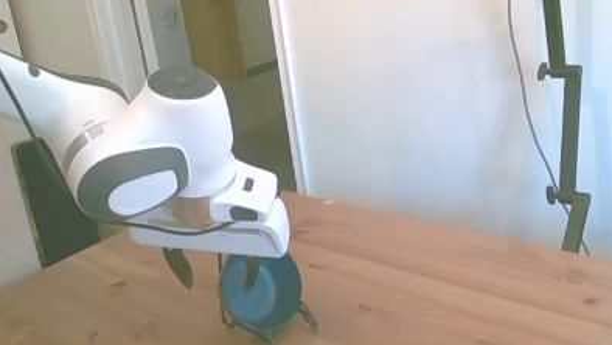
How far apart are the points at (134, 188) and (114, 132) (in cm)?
5.8
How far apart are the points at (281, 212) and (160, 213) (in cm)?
14.5
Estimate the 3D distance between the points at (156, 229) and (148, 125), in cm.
20.3
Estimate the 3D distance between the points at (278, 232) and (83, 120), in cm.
25.3
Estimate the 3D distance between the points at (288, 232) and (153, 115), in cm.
24.3
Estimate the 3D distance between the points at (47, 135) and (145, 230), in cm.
17.6
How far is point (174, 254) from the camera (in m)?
0.788
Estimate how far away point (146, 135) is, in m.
0.599
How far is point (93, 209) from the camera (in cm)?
59.4
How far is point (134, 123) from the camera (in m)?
0.598
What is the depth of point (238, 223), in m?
0.710
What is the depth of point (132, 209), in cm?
60.8
